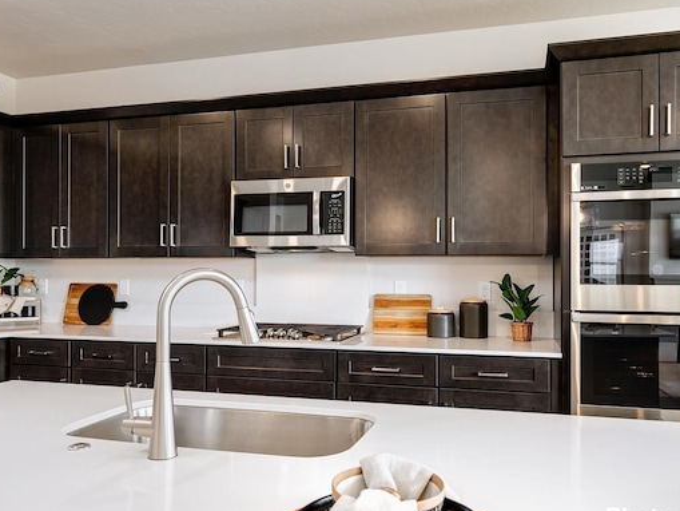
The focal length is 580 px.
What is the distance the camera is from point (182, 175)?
368cm

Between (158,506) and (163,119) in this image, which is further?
(163,119)

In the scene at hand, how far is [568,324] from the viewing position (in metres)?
2.68

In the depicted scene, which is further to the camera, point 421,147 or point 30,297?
point 30,297

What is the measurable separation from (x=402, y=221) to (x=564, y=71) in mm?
1118

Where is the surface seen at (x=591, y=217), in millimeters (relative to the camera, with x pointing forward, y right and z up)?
(2663, 1175, 178)

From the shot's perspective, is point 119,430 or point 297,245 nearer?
point 119,430

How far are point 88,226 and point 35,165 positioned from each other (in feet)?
1.97

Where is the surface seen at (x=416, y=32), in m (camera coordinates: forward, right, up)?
(3.51, 0.46, 1.34)

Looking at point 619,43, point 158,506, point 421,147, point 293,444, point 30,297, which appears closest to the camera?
point 158,506

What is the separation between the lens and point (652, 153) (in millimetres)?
2599

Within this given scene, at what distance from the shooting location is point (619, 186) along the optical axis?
2625 millimetres

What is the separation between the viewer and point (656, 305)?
2.54 m

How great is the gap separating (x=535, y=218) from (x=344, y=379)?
1.31 metres

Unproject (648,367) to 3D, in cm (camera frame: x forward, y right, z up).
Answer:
(255, 140, -51)

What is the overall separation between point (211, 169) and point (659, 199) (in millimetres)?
2484

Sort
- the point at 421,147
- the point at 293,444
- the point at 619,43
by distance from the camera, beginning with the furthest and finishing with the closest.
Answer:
the point at 421,147 → the point at 619,43 → the point at 293,444

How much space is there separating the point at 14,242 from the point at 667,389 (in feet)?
13.3

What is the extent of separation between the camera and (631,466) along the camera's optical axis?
1.15 metres

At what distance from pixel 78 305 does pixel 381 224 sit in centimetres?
240

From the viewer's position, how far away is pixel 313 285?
373 centimetres

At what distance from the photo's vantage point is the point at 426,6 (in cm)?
314

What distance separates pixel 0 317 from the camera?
3.90 metres
